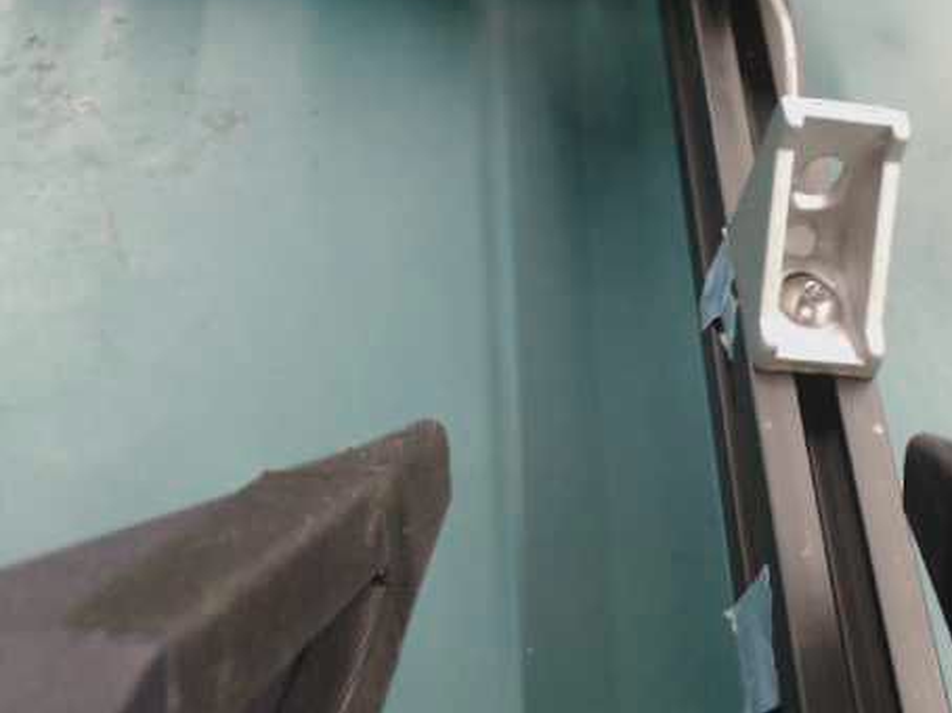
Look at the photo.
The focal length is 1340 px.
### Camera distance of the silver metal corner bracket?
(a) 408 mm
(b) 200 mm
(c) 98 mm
b

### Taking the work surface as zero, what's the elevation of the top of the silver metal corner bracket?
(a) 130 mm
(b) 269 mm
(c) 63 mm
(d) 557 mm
c

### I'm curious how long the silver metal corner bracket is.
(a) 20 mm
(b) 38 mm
b

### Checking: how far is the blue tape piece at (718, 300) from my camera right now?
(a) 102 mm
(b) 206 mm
b

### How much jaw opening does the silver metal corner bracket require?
25 mm

